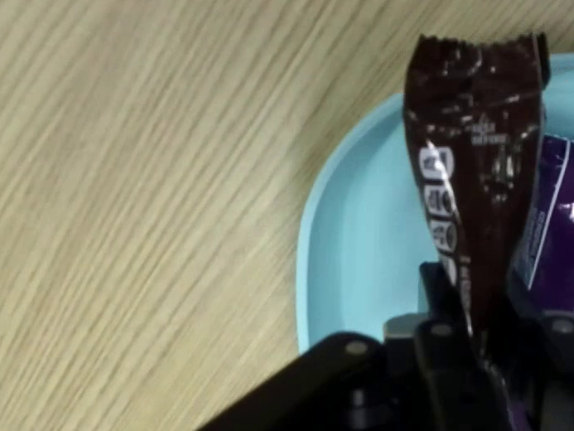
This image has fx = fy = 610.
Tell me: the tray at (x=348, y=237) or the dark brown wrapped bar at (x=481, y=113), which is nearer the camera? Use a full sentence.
Of the tray at (x=348, y=237) and the dark brown wrapped bar at (x=481, y=113), the shallower in depth is the dark brown wrapped bar.
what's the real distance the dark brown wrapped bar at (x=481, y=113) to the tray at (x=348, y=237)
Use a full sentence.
The vector from the dark brown wrapped bar at (x=481, y=113) to the tray at (x=348, y=237) has a length of 4.4 inches.
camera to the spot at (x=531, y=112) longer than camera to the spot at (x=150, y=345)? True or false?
False
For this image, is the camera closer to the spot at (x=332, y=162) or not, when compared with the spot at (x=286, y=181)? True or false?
True
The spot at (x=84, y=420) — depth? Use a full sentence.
The range from the camera to the spot at (x=84, y=420) is 11.3 inches.
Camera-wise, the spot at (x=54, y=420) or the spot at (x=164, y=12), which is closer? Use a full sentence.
Depth-wise, of the spot at (x=54, y=420) and the spot at (x=164, y=12), the nearer is the spot at (x=164, y=12).
